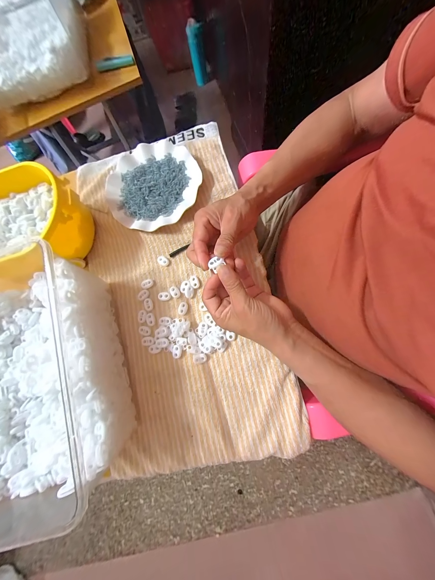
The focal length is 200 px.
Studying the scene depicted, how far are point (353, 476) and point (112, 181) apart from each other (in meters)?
1.111

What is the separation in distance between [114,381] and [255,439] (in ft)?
0.740

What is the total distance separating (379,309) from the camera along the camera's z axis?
0.211 meters

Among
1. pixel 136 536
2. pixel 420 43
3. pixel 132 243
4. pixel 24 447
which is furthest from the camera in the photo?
pixel 136 536

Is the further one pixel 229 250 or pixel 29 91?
pixel 29 91

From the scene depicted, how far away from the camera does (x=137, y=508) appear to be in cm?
78.2

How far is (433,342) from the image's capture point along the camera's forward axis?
6.96 inches

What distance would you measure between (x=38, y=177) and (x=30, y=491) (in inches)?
18.13

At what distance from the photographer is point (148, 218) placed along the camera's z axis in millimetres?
372

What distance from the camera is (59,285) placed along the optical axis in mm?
277

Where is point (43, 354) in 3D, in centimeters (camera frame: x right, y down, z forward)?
(-24.1, 8.9, 27.3)

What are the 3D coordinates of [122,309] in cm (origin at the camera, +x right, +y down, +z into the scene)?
(-17.9, 3.8, 37.2)

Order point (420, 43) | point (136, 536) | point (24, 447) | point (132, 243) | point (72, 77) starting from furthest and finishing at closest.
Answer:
point (136, 536) > point (72, 77) > point (132, 243) > point (24, 447) > point (420, 43)

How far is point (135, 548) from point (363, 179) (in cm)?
134.0

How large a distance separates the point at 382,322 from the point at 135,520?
3.778ft

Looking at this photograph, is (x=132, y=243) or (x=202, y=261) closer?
(x=202, y=261)

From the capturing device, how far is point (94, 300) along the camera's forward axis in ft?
1.017

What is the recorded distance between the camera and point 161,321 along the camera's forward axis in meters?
0.341

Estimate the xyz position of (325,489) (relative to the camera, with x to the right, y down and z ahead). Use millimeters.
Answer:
(369, 680, 672)

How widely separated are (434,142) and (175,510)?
1190mm

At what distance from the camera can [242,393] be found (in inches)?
12.13

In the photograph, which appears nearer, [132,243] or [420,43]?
[420,43]

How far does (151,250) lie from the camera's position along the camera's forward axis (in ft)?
1.234
